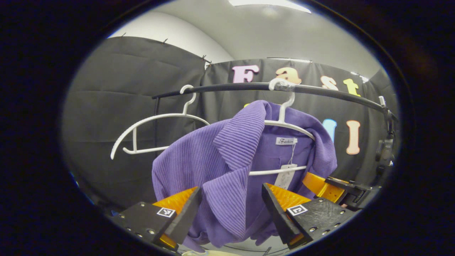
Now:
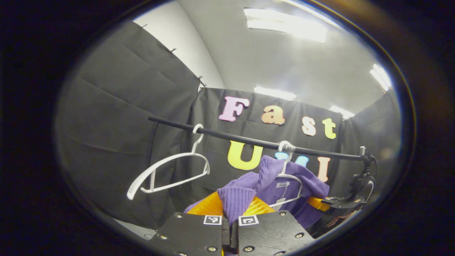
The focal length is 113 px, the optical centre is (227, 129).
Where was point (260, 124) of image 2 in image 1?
hidden
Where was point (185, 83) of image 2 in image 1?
[189, 64]
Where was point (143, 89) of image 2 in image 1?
[147, 79]
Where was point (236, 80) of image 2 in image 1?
[245, 53]
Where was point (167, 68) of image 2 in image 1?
[166, 56]
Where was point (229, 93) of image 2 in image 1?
[236, 64]
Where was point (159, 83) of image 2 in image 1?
[162, 70]
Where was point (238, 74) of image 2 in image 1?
[244, 47]
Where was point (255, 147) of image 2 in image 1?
hidden
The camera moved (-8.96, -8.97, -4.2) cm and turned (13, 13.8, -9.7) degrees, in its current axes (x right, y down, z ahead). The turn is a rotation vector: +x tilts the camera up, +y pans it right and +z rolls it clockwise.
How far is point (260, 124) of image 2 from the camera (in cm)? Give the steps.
Same point in image 1: hidden, so can't triangulate
Depth by eye ≈ 110.4 cm
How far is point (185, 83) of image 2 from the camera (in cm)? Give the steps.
Same point in image 1: (189, 64)
Lens distortion: too large to triangulate
Depth by eye ≈ 113.1 cm
